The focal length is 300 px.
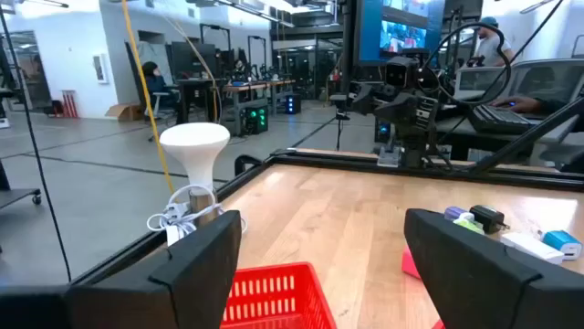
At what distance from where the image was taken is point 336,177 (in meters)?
0.712

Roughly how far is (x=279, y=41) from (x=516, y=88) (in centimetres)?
505.8

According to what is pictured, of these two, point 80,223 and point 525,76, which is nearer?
point 525,76

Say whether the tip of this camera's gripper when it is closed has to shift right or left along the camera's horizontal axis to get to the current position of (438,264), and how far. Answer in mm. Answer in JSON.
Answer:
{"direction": "right", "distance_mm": 32}

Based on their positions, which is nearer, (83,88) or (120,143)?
(120,143)

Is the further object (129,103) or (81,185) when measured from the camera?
(129,103)

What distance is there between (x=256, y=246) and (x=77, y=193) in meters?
3.168

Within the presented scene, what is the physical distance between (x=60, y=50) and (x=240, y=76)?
134.14 inches

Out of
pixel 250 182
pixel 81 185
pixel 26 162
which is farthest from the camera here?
pixel 26 162

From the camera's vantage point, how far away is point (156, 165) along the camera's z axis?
11.925 ft

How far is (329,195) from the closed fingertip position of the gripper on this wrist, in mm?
512

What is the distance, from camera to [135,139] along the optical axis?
4.943 metres

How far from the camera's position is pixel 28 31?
5.287 metres

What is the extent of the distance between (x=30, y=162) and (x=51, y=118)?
297.0cm

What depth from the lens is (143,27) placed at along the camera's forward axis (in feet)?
16.332

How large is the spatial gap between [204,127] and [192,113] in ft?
16.746

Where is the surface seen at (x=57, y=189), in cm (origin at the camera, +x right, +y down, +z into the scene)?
(-239.6, 21.9, 294.9)

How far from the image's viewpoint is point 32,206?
2.590 metres

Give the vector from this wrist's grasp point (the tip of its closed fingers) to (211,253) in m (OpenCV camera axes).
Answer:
(-0.032, 0.004, -0.031)

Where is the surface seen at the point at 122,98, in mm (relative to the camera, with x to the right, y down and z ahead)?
(-3326, -1347, 5678)

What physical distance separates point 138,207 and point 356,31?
2323mm

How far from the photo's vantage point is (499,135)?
0.857 m

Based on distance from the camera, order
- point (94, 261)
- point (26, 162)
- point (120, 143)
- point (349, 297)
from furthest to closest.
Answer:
point (120, 143), point (26, 162), point (94, 261), point (349, 297)

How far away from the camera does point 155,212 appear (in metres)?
2.472

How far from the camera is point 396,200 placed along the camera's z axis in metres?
0.588

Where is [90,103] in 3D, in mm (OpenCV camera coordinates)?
(-3962, -1247, 5690)

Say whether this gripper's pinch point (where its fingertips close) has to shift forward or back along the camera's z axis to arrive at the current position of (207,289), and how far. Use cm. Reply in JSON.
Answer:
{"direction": "back", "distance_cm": 3.3}
